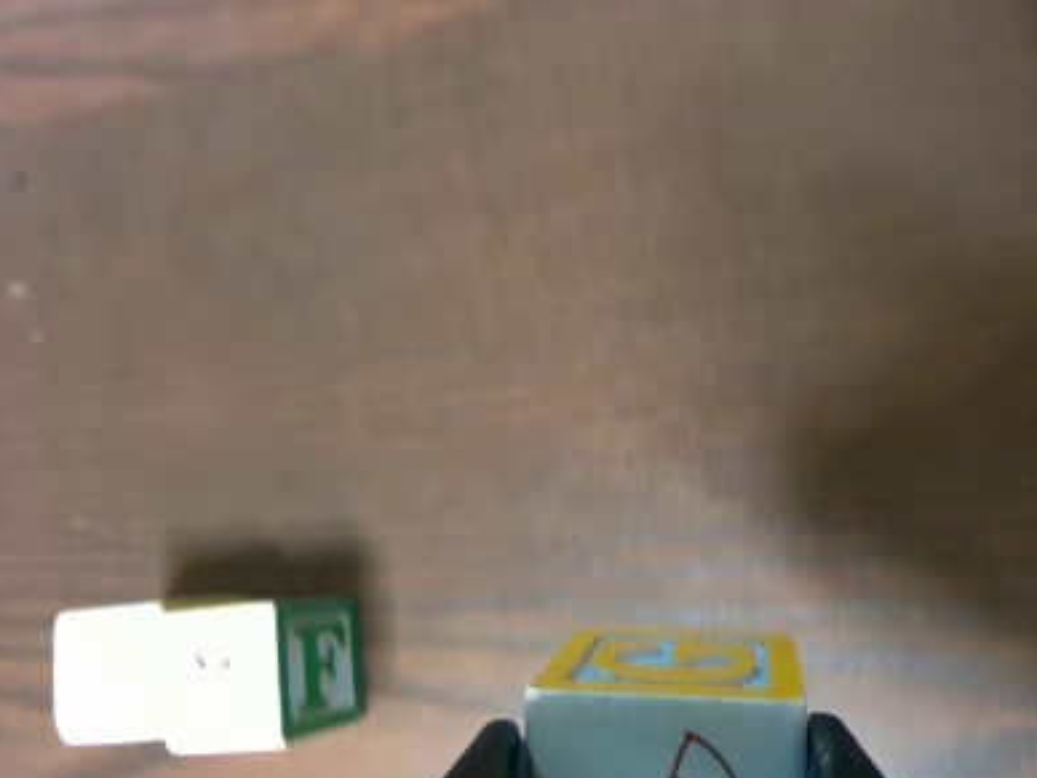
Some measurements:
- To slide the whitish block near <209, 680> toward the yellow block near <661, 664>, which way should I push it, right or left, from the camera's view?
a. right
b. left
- a.
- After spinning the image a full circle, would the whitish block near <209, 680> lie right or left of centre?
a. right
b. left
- b.
